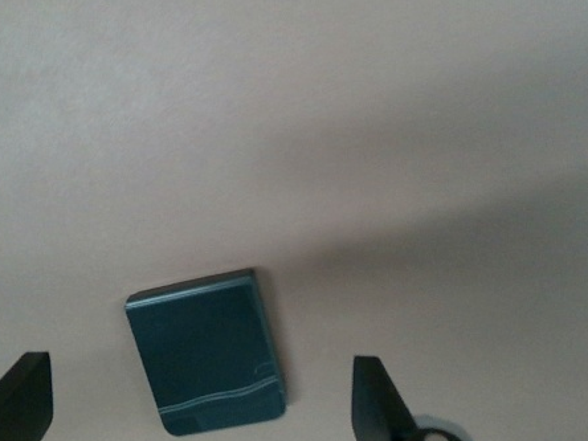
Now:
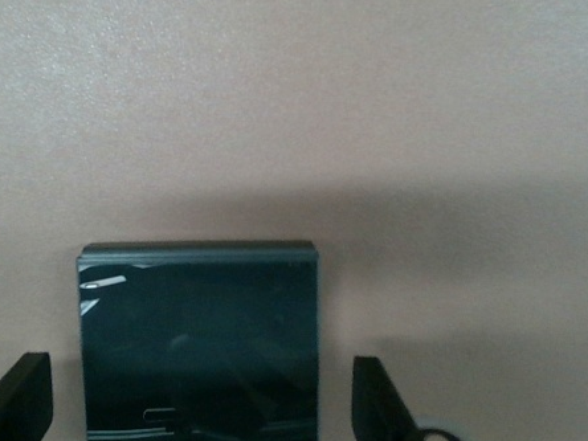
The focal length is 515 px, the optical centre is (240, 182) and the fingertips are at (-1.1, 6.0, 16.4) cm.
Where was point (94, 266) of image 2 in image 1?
[135, 311]
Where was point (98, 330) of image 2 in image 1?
[148, 348]
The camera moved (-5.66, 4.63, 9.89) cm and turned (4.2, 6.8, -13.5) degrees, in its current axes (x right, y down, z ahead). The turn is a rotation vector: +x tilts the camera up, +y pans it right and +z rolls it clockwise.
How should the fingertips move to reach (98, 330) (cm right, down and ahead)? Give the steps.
In image 1: (148, 348)
Lens distortion: small
Corrected for the turn = (148, 348) rotated by (-4.2, -6.8, 13.5) degrees = (37, 362)
Disparity in x = 37 - 98 = -61 px
Pixels from centre = 37 - 240 = -203 px
Depth = (focal length * move right - pixels from centre * move ahead) / disparity = (515 * (-5.66) - (-203) * 9.89) / (-61) = (-2914.9 - (-2007.67)) / (-61) = -907.23 / (-61) = 14.9 cm
Right of the camera = (x - centre x) * depth / focal length = (98 - 240) * 14.9 / 515 = -4.1 cm
Down from the camera = (y - centre y) * depth / focal length = (330 - 182) * 14.9 / 515 = 4.3 cm
Offset = (right, down, depth) - fingertips = (-4.1, 4.3, 14.9) - (-1.1, 6.0, 16.4) = (-3.0, -1.7, -1.5) cm
Between the fingers? no
